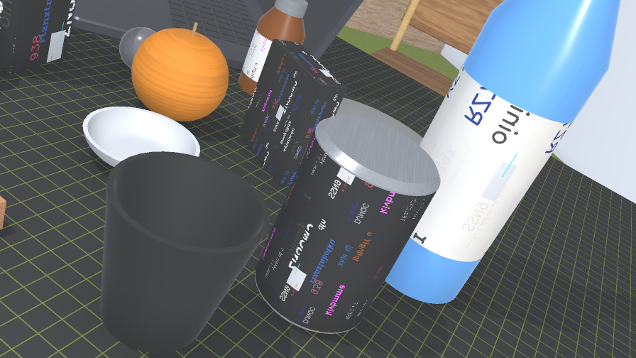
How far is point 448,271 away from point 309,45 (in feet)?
1.15

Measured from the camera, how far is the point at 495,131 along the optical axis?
0.35 m

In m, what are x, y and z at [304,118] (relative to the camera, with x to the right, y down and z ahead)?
(-0.010, -0.045, 0.438)

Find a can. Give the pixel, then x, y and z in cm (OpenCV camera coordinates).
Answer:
[344,223], at (1.4, 2.3, 30.2)

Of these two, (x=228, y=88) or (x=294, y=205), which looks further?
(x=228, y=88)

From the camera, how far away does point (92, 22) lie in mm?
563

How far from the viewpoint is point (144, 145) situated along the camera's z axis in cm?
43.1

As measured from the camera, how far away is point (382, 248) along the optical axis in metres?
0.31

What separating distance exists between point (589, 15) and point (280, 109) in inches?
9.04

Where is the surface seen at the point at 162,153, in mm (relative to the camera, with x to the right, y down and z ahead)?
(-78, -13, 296)

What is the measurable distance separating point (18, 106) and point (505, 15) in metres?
0.33

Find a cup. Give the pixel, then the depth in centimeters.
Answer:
[162,273], 25.1 centimeters

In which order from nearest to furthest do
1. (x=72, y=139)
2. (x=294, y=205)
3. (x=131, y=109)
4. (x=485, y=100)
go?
(x=294, y=205) < (x=485, y=100) < (x=72, y=139) < (x=131, y=109)

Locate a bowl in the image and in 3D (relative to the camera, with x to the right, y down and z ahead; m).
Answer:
(135, 133), at (-0.136, -0.033, 0.439)

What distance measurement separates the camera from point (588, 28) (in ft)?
1.05

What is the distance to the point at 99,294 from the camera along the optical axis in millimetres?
306

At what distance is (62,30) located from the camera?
48.5 cm

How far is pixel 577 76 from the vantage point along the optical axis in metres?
0.33

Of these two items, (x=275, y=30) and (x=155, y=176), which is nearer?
(x=155, y=176)

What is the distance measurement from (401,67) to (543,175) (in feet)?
4.89

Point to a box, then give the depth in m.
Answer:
(289, 107), 0.453 m
